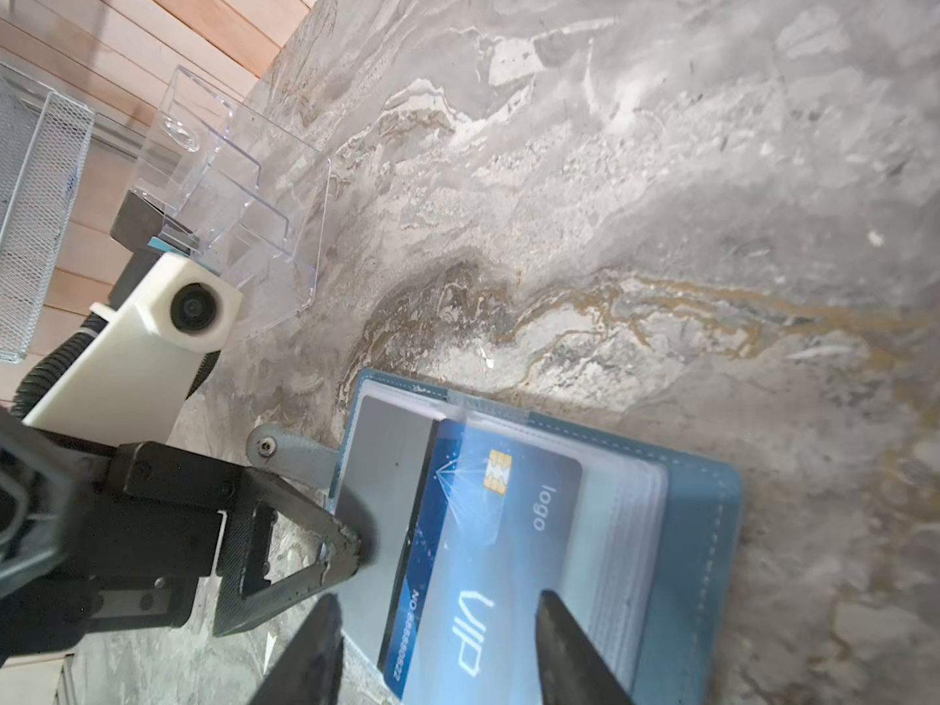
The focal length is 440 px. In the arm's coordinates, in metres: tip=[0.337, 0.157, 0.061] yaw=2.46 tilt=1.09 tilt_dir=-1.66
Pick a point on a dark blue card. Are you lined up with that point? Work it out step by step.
Dark blue card: at (484, 559)
Where the gripper would land if lowered straight down: (528, 599)
Gap right in the picture ≈ -0.015 m
Gap up in the picture ≈ 0.010 m
Picture right, in the arm's axes = (cos(yaw), sin(yaw)) = (cos(2.46), sin(2.46)) = (-0.777, 0.630)
Picture up, in the arm's axes = (-sin(yaw), cos(yaw)) = (-0.630, -0.777)
Move = gap right × picture right + gap up × picture up = -0.015 × (-0.777, 0.630) + 0.010 × (-0.630, -0.777) = (0.005, -0.017) m
New position = tip + move = (0.337, 0.157) + (0.005, -0.017) = (0.342, 0.140) m
Distance to move = √(0.005² + (-0.017)²) = 0.018 m
Lined up (within 0.02 m)? 0.018 < 0.02, so yes
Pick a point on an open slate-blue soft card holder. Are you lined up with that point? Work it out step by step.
Open slate-blue soft card holder: at (694, 524)
Where the gripper would land if lowered straight down: (528, 599)
Gap right in the picture ≈ 0.042 m
Gap up in the picture ≈ 0.017 m
Picture right, in the arm's axes = (cos(yaw), sin(yaw)) = (cos(2.46), sin(2.46)) = (-0.777, 0.630)
Picture up, in the arm's axes = (-sin(yaw), cos(yaw)) = (-0.630, -0.777)
Move = gap right × picture right + gap up × picture up = 0.042 × (-0.777, 0.630) + 0.017 × (-0.630, -0.777) = (-0.043, 0.013) m
New position = tip + move = (0.337, 0.157) + (-0.043, 0.013) = (0.294, 0.170) m
Distance to move = √((-0.043)² + 0.013²) = 0.045 m
Lined up (within 0.02 m)? 0.045 ≥ 0.02, so no
